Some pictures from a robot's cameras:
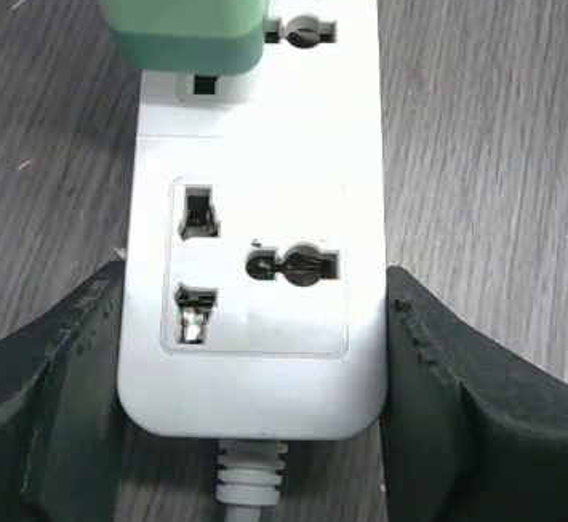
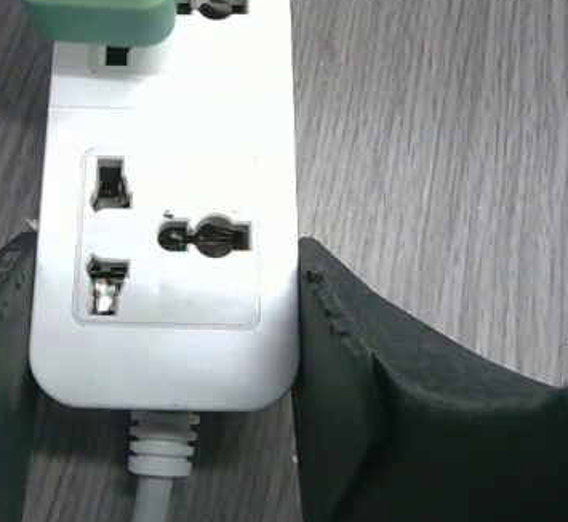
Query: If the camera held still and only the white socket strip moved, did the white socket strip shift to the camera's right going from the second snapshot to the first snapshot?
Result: yes
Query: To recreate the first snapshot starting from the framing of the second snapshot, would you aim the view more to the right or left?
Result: left
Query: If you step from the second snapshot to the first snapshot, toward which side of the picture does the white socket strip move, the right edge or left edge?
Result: right edge
